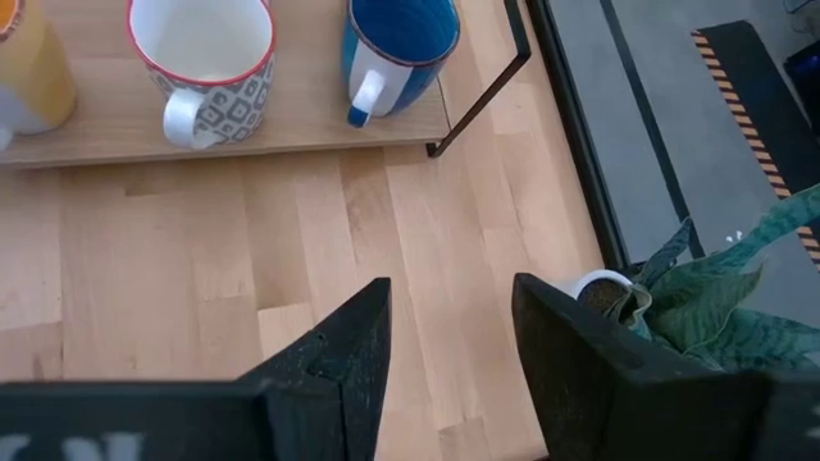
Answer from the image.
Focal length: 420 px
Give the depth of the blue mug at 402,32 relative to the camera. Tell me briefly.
Around 34.7 centimetres.

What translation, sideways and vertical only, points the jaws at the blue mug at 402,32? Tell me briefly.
Shift 1.8 centimetres left and 8.7 centimetres up.

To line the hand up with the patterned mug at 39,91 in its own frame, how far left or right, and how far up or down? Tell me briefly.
The gripper should go 25.0 centimetres left and 4.5 centimetres up.

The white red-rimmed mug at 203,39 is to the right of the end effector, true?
Nope

